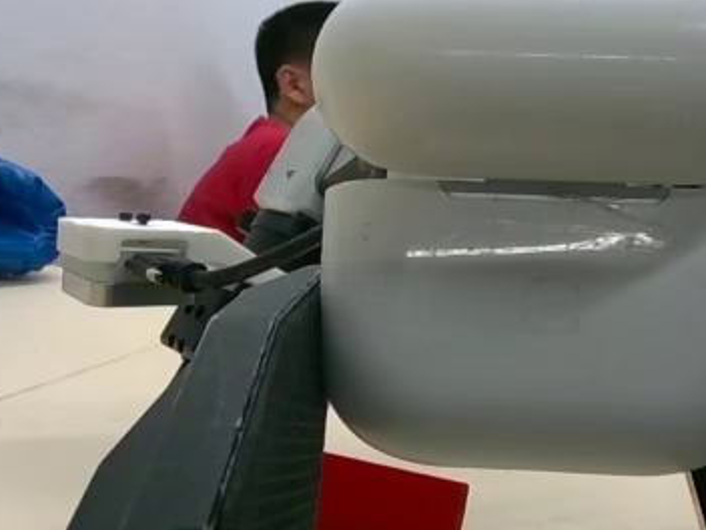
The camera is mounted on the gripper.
From the camera's point of view, how much farther is point [682, 506] than point [626, 11] in centimetres?
Answer:
35.7 centimetres.
How far back from the lens is point [504, 193] in centimetres?
Answer:
8.7 centimetres.
Using depth, how far is point [682, 506] from point [626, 11] in centimetres?
Answer:
42.4 centimetres.
Please tell me the depth of point [610, 103] as seen from the camera. Answer in centimetres.
Answer:
7.7 centimetres.
How far does point [622, 185] lie from the point of view of this shot in centimetres?
Answer:
8.4 centimetres.
Depth estimate for point [702, 199], please. Answer in centimetres.
Answer:
8.3 centimetres.
